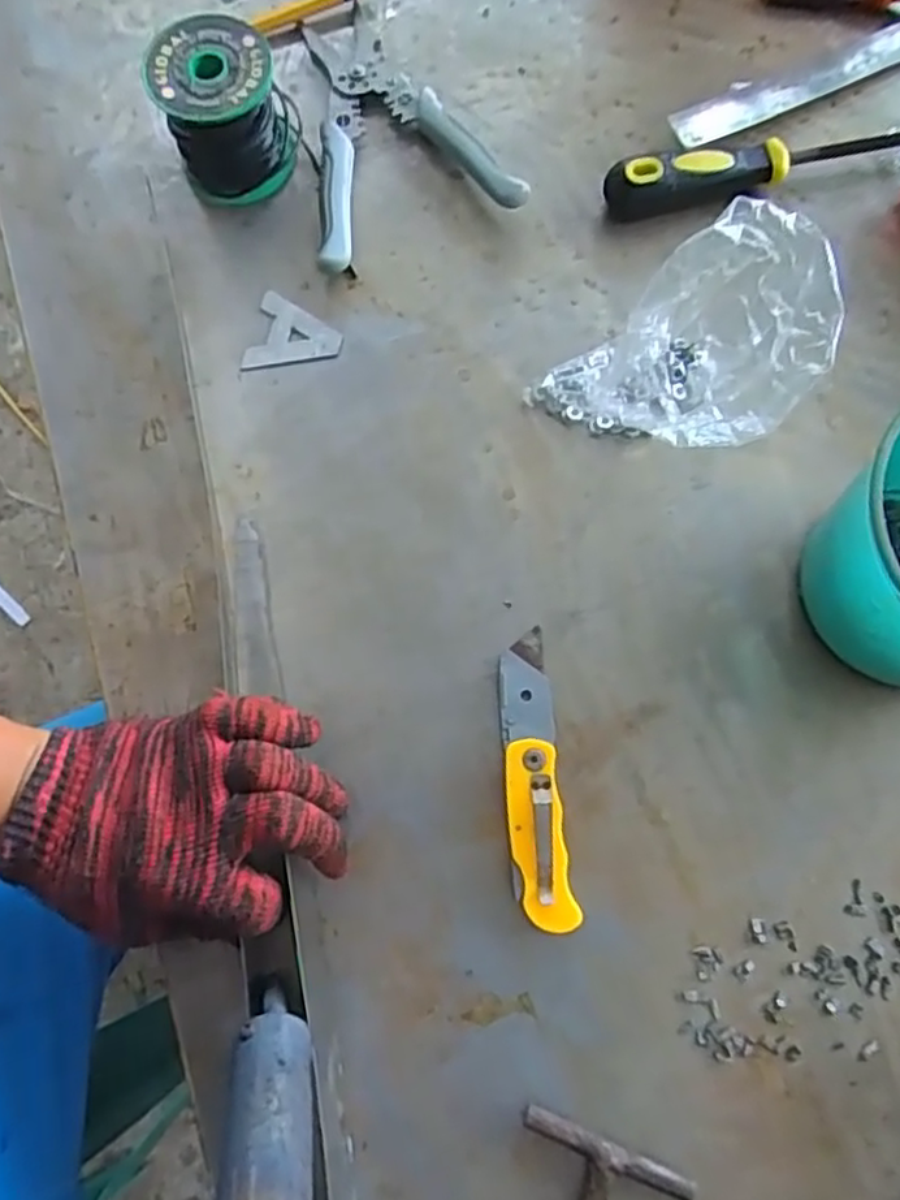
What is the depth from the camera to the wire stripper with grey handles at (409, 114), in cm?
49.3
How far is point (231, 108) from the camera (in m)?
0.439
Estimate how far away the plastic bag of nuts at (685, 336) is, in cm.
38.6
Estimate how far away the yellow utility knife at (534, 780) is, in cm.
39.8
